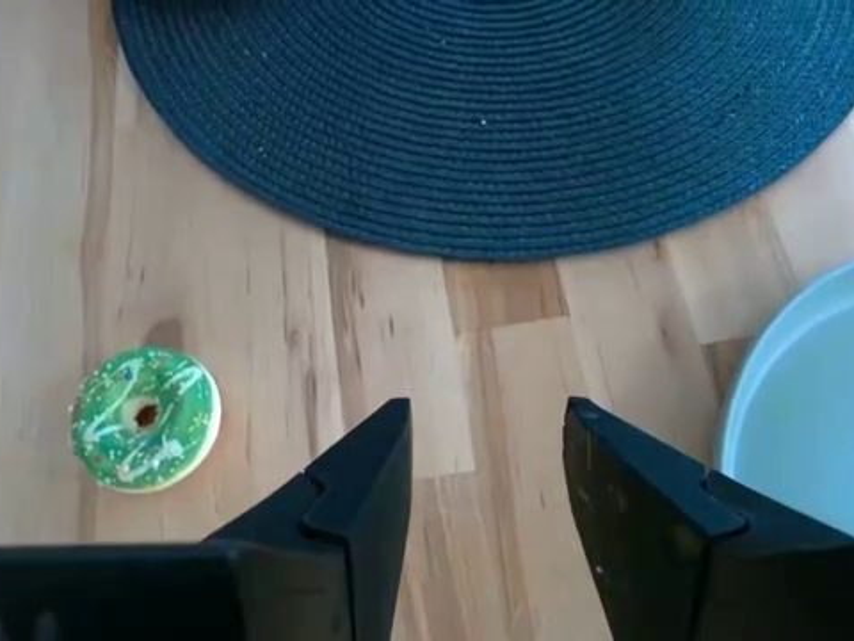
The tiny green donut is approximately 0.05 metres in width.
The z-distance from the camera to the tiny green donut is 0.20 metres.
